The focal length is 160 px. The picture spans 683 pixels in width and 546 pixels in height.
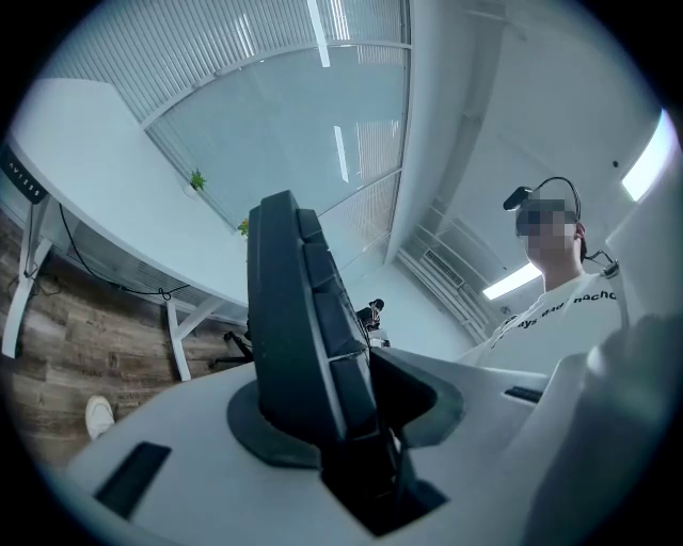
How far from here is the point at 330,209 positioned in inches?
49.91

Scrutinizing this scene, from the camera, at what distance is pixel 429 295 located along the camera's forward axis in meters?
2.996

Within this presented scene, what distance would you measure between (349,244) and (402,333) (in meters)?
1.998

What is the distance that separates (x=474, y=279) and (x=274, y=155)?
332.6cm

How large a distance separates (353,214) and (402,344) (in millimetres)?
2431

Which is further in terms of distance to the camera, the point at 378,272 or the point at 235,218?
the point at 378,272

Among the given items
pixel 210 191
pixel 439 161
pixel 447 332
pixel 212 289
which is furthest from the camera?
pixel 447 332

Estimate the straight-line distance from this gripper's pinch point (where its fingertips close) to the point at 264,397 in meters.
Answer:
0.075

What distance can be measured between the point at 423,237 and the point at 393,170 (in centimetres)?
202.7

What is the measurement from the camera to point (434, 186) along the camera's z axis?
2007 millimetres

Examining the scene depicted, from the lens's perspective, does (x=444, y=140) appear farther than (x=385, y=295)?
No

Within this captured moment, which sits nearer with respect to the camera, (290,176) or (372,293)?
(290,176)

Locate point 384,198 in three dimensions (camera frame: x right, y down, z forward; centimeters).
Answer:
(45.7, -76.6, 160.0)

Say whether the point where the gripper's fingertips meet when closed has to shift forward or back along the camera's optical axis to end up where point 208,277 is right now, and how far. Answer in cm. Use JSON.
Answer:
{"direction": "forward", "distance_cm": 25.9}

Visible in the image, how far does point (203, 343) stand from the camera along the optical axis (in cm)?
92.7

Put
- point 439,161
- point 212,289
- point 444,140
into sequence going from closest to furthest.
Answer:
point 212,289 → point 444,140 → point 439,161

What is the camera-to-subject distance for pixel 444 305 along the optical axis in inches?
113.63

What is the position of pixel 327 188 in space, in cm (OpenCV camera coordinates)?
(-10.6, -59.8, 108.7)

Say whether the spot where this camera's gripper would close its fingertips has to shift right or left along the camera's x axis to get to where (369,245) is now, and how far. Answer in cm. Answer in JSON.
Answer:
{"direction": "right", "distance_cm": 38.5}

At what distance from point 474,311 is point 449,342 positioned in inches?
29.42

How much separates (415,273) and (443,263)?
1.915ft

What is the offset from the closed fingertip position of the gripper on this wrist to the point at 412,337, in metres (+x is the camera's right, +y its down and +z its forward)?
(1.295, 1.184, 2.597)

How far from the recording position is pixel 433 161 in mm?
1540

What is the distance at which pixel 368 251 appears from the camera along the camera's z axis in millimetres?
2335

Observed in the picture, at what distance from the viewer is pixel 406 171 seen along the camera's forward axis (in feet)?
4.609

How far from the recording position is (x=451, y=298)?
8.229 ft

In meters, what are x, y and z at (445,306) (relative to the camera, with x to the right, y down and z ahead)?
(2.088, 0.726, 2.879)
